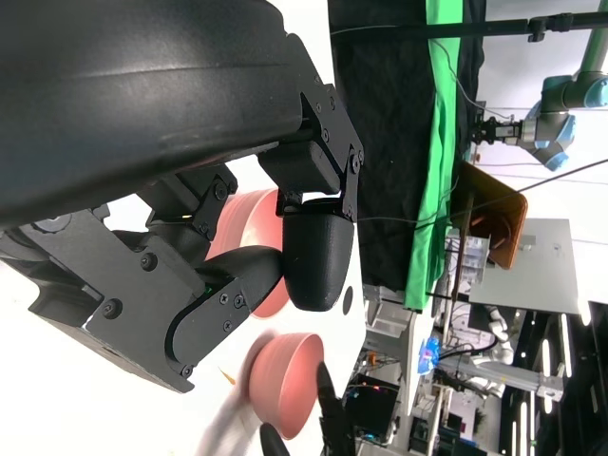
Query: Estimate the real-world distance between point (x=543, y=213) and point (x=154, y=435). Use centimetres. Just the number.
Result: 238.4
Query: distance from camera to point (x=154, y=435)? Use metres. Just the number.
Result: 0.309
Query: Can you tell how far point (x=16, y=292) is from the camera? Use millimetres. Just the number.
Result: 201
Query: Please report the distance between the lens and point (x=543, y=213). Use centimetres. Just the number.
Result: 215.8
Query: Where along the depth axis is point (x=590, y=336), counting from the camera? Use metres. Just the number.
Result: 4.367
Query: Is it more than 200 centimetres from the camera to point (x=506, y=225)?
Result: No
